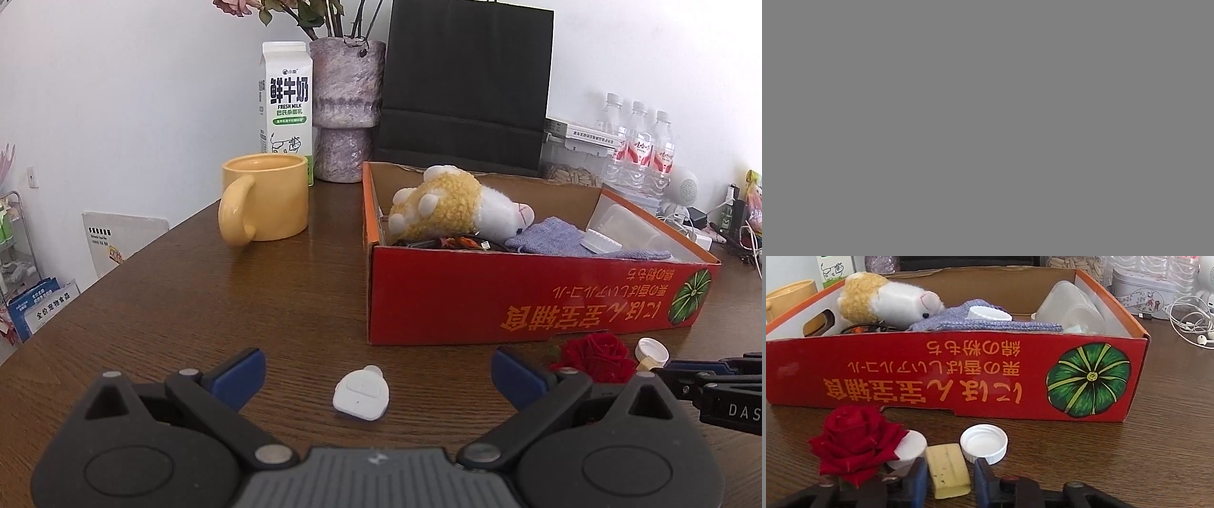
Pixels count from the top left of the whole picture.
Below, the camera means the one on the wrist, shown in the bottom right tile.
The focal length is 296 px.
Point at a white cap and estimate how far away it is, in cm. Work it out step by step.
Position in the image: (984, 444)
Edge pixels: (959, 440), (1006, 446)
Span in pixels = √((1006 - 959)² + (446 - 440)²) = 47 px
Actual span ≈ 3.0 cm
Distance from the camera = focal length × actual span / span in pixels = 296 × 3.0 / 47 = 18.9 cm
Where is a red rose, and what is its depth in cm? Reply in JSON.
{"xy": [857, 446], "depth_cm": 16.3}
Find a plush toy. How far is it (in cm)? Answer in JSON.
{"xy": [887, 301], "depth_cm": 28.9}
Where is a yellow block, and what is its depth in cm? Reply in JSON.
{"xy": [948, 466], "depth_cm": 15.2}
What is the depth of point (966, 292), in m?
0.383
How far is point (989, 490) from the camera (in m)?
0.098
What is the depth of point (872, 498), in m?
0.079
